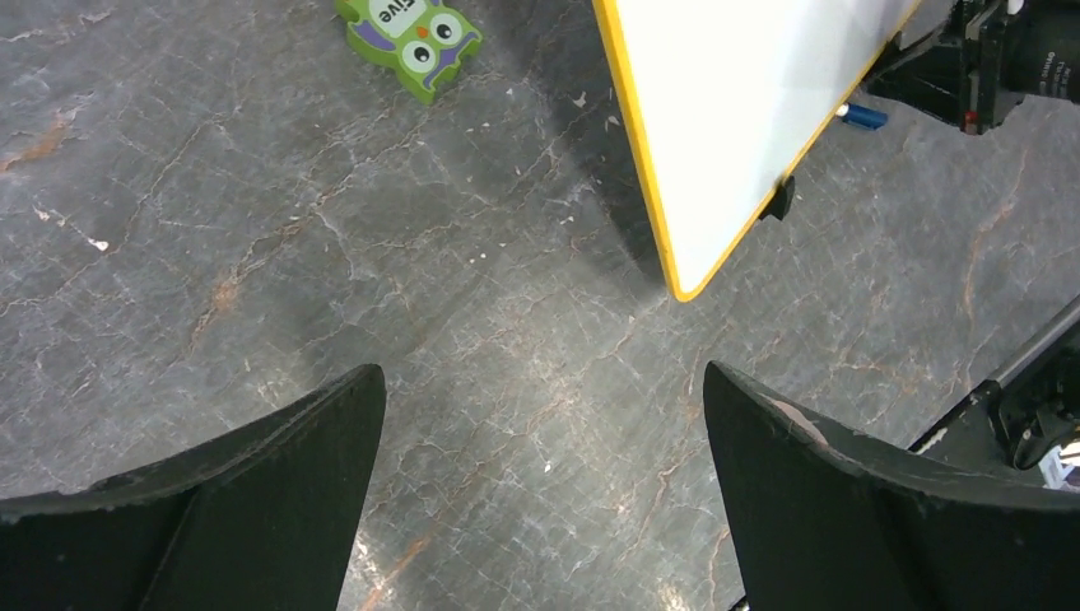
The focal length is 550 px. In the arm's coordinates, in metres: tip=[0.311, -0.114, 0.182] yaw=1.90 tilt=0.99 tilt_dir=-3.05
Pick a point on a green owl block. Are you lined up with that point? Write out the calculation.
Green owl block: at (410, 35)
Going straight down, the gripper lands at: (445, 360)
Offset right in the image ≈ -0.022 m
Offset up in the image ≈ 0.173 m
Image right, in the arm's axes = (cos(yaw), sin(yaw)) = (cos(1.90), sin(1.90)) = (-0.323, 0.946)
Image up, in the arm's axes = (-sin(yaw), cos(yaw)) = (-0.946, -0.323)
Move = offset right × image right + offset up × image up = -0.022 × (-0.323, 0.946) + 0.173 × (-0.946, -0.323) = (-0.157, -0.077) m
Target = tip + move = (0.311, -0.114) + (-0.157, -0.077) = (0.154, -0.191) m
Distance to move = √((-0.157)² + (-0.077)²) = 0.175 m
Lined up (within 0.02 m)? 0.175 ≥ 0.02, so no
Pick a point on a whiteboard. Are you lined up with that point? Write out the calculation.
Whiteboard: at (736, 73)
Going straight down, the gripper lands at: (445, 360)
Offset right in the image ≈ 0.124 m
Offset up in the image ≈ 0.138 m
Image right, in the arm's axes = (cos(yaw), sin(yaw)) = (cos(1.90), sin(1.90)) = (-0.323, 0.946)
Image up, in the arm's axes = (-sin(yaw), cos(yaw)) = (-0.946, -0.323)
Move = offset right × image right + offset up × image up = 0.124 × (-0.323, 0.946) + 0.138 × (-0.946, -0.323) = (-0.171, 0.073) m
Target = tip + move = (0.311, -0.114) + (-0.171, 0.073) = (0.140, -0.041) m
Distance to move = √((-0.171)² + 0.073²) = 0.186 m
Lined up (within 0.02 m)? 0.186 ≥ 0.02, so no
